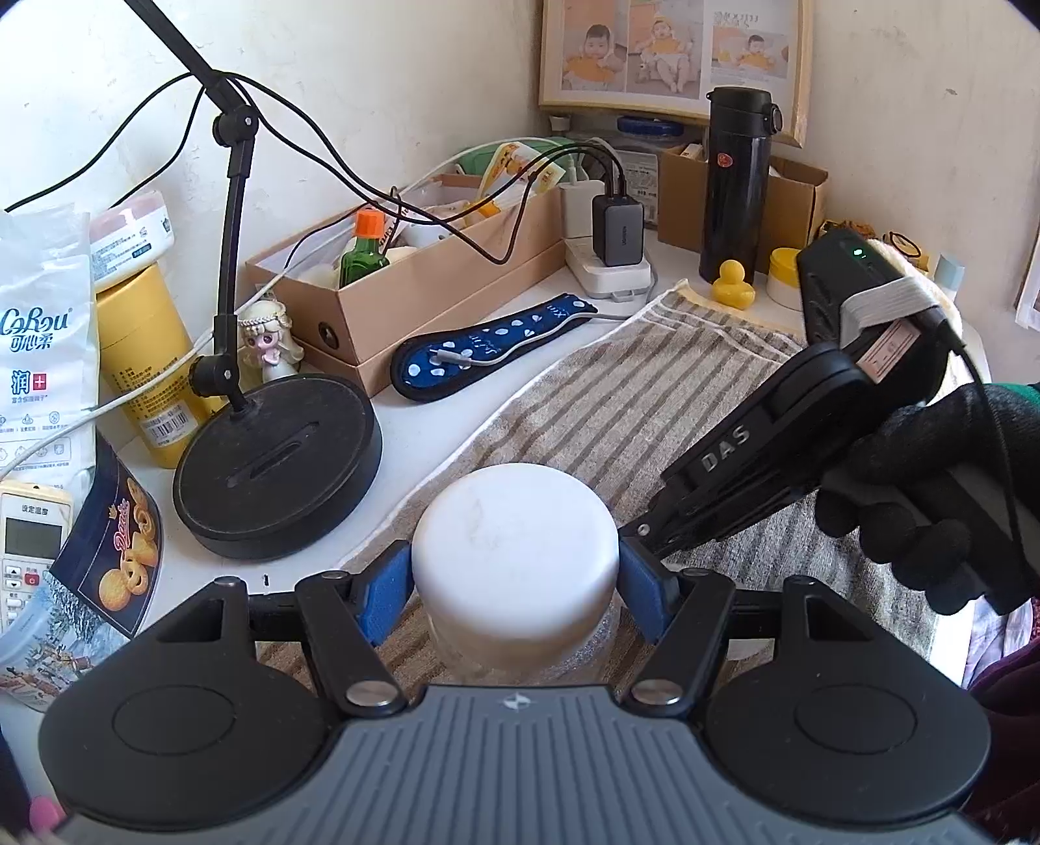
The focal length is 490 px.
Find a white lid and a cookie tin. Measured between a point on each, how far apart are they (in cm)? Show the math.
White lid: at (513, 546), depth ≈ 12.3 cm
Cookie tin: at (116, 559), depth ≈ 21.8 cm
Offset across the image ≈ 25.1 cm
Depth offset = 21.8 − 12.3 = 9.5 cm
Total distance = √(offset across the image² + depth offset²) = √(25.1² + 9.5²) = 26.8 cm
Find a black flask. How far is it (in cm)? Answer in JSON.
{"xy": [734, 181], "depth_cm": 38.4}
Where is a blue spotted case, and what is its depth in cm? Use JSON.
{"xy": [487, 345], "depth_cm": 39.4}
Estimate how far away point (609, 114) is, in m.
0.558
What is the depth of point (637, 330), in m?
0.402
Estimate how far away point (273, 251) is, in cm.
41.2
